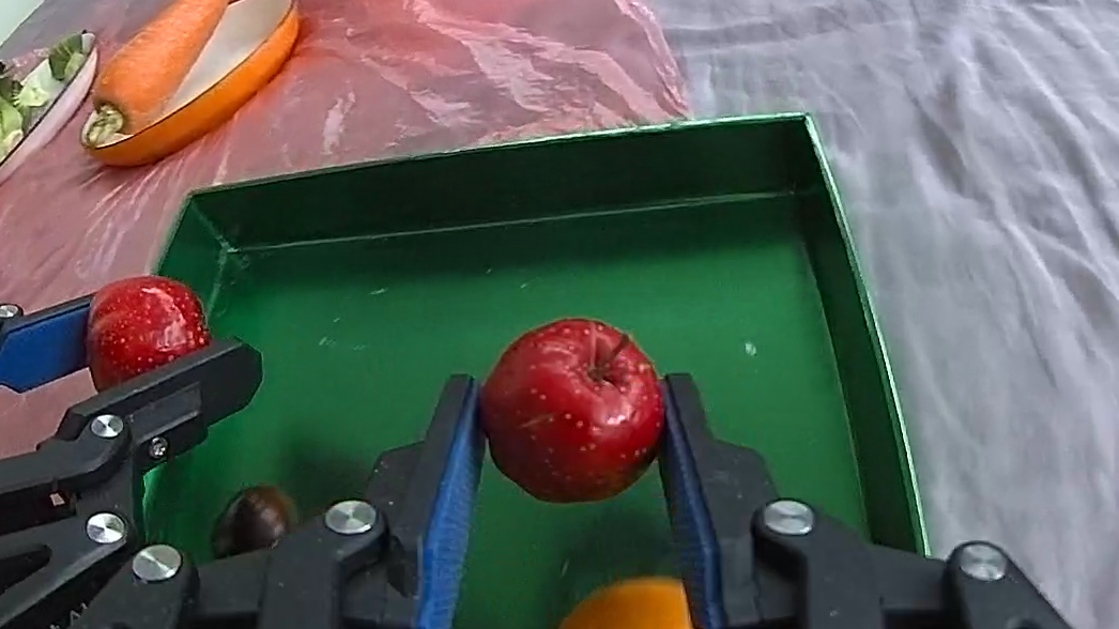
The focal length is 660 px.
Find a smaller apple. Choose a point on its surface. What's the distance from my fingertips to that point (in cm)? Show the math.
Where the fingertips would meet: pixel (571, 403), depth: about 12.9 cm
Smaller apple: pixel (571, 404), depth: about 9.7 cm
Ahead = object depth - fingertip depth = 9.7 - 12.9 = -3.2 cm
Right of the fingertips: about 0.0 cm
Down from the fingertips: about -0.9 cm
Distance = sqrt(ahead^2 + right^2 + down^2) = sqrt((-3.2)^2 + 0.0^2 + (-0.9)^2) = 3.3 cm
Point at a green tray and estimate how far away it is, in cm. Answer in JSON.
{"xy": [381, 279], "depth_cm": 21.7}
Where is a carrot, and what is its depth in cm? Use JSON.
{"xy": [137, 81], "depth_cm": 33.6}
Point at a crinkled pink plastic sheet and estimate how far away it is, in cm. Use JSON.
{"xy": [446, 33], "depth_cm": 29.3}
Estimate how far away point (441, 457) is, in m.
0.09
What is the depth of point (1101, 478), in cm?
11.8
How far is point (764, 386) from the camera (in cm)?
16.7
